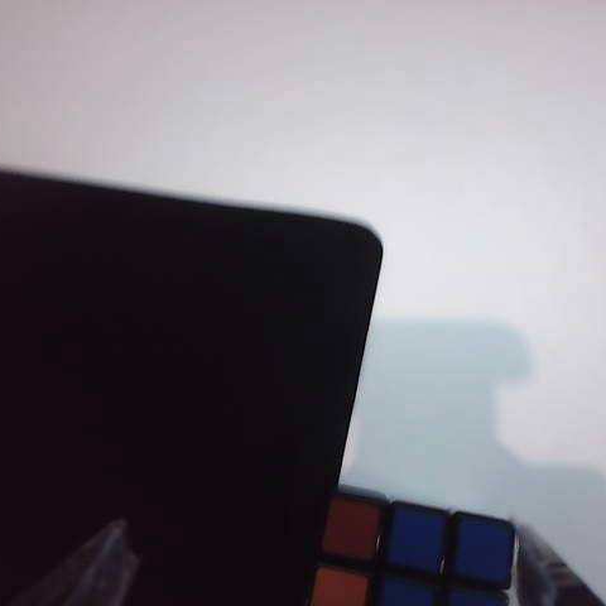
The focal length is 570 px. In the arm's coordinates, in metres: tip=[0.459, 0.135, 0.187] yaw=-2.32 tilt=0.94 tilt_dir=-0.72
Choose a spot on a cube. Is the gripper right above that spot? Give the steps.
Cube: at (414, 549)
Spot straight below the gripper: (356, 531)
Offset right in the picture ≈ 0.018 m
Offset up in the picture ≈ -0.004 m
Picture right, in the arm's axes = (cos(yaw), sin(yaw)) = (cos(-2.32), sin(-2.32)) = (-0.681, -0.732)
Picture up, in the arm's axes = (-sin(yaw), cos(yaw)) = (0.732, -0.681)
Move = offset right × picture right + offset up × picture up = 0.018 × (-0.681, -0.732) + (-0.004) × (0.732, -0.681) = (-0.015, -0.010) m
Goal = tip + move = (0.459, 0.135) + (-0.015, -0.010) = (0.444, 0.125) m
Length of the move = √((-0.015)² + (-0.010)²) = 0.018 m
Lined up (within 0.02 m)? 0.018 < 0.02, so yes
